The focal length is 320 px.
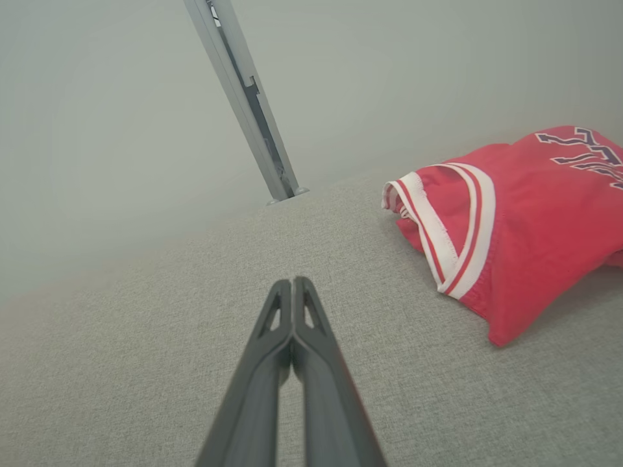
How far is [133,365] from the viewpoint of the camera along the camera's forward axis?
282 millimetres

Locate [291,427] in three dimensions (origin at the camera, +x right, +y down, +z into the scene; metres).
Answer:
(-0.013, 0.125, 0.196)

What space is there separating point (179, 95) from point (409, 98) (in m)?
0.478

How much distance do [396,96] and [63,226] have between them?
33.22 inches

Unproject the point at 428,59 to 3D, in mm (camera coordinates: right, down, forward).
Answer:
(230, -343, 669)

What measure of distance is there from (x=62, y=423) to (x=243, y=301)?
0.195 metres

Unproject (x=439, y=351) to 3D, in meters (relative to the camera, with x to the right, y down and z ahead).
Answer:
(0.087, 0.080, 0.216)

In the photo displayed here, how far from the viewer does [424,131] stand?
2.439ft

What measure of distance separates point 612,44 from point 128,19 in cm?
94.4

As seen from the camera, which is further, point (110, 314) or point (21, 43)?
point (21, 43)

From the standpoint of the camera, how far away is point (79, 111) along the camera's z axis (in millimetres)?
640

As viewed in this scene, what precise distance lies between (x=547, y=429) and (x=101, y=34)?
0.822 meters

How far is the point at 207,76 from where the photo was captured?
2.116 feet

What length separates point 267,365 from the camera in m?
0.071

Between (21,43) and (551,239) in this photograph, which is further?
(21,43)

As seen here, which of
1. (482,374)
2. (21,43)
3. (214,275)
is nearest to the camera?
(482,374)

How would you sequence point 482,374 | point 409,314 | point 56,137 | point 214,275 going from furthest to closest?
1. point 56,137
2. point 214,275
3. point 409,314
4. point 482,374

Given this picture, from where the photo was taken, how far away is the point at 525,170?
0.252 meters

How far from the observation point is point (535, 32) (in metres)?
0.657

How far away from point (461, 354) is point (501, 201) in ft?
0.369

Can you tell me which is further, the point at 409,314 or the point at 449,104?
the point at 449,104

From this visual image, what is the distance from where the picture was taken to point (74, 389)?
0.915 ft

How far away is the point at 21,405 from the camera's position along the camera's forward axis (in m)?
0.285
